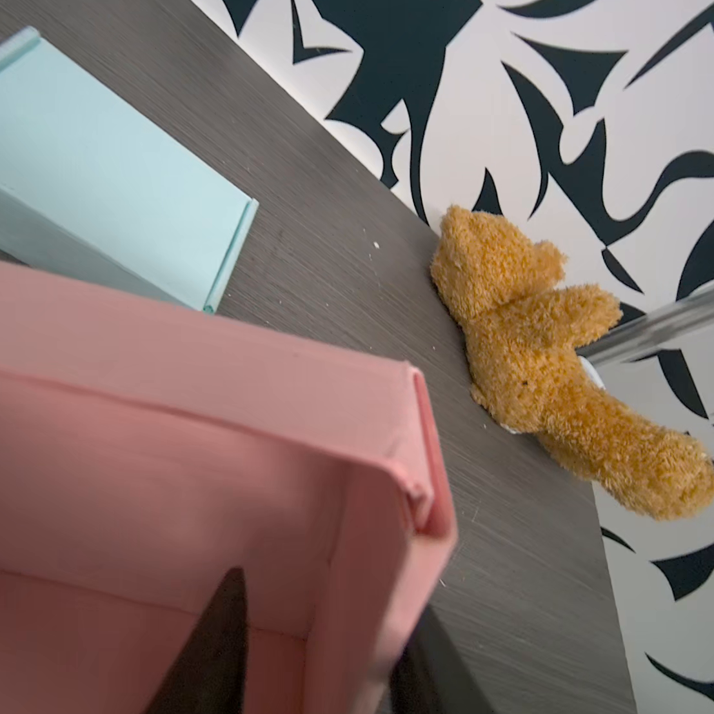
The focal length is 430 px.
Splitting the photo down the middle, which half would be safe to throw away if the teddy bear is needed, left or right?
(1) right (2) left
2
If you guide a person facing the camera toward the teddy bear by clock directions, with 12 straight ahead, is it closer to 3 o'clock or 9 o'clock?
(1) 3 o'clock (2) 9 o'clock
2
